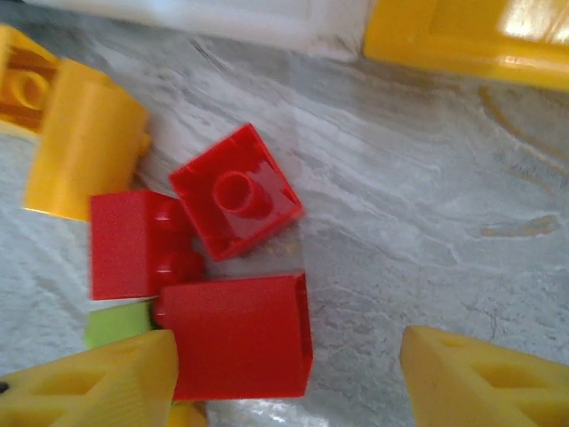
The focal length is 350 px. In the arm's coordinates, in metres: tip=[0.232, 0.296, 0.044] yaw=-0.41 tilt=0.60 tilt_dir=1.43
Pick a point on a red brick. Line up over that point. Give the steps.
Red brick: pixel (236, 338)
Where the gripper would land: (289, 345)
Offset right in the image ≈ -0.014 m
Offset up in the image ≈ 0.003 m
Image right, in the arm's axes = (cos(yaw), sin(yaw)) = (cos(-0.41), sin(-0.41)) = (0.917, -0.399)
Image up, in the arm's axes = (-sin(yaw), cos(yaw)) = (0.399, 0.917)
Move = offset right * image right + offset up * image up = -0.014 * (0.917, -0.399) + 0.003 * (0.399, 0.917) = (-0.012, 0.008) m
Target = tip + move = (0.232, 0.296) + (-0.012, 0.008) = (0.220, 0.304) m
Length of the move = sqrt((-0.012)^2 + 0.008^2) = 0.014 m
Lined up before moving (within 0.02 m)? 0.014 < 0.02, so yes
